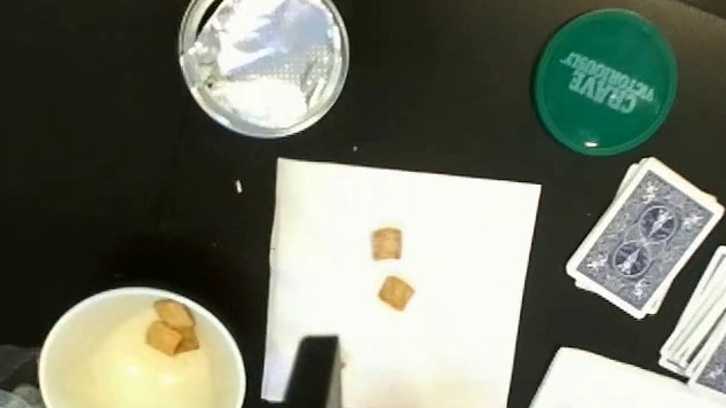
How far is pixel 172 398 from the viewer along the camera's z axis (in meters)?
0.539

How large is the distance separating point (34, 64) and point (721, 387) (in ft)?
1.622

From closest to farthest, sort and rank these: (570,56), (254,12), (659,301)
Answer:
1. (254,12)
2. (570,56)
3. (659,301)

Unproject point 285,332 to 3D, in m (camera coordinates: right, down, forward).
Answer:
(-0.051, 0.086, 0.553)

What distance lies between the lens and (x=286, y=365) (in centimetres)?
56.0

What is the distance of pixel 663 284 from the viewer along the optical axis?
1.808ft

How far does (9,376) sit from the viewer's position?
20.66 inches

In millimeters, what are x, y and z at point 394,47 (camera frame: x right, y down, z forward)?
(19, -93, 509)

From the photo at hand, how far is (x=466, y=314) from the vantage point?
0.553 meters

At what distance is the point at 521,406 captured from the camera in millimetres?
571

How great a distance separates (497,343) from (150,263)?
0.233 meters

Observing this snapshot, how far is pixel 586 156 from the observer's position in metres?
0.528

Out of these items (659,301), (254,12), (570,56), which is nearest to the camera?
(254,12)

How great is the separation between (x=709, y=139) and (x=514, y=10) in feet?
0.494

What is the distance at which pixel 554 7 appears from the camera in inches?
19.87

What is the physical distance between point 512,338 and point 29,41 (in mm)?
350

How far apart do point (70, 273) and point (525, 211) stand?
0.956 ft

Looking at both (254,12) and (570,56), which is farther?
(570,56)

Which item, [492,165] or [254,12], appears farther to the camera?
[492,165]

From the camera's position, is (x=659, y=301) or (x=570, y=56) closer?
(x=570, y=56)

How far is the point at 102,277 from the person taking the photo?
0.542 metres

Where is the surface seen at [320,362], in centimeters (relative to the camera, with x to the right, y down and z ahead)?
(-0.7, 2.7, 14.1)

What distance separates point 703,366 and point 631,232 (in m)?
0.116
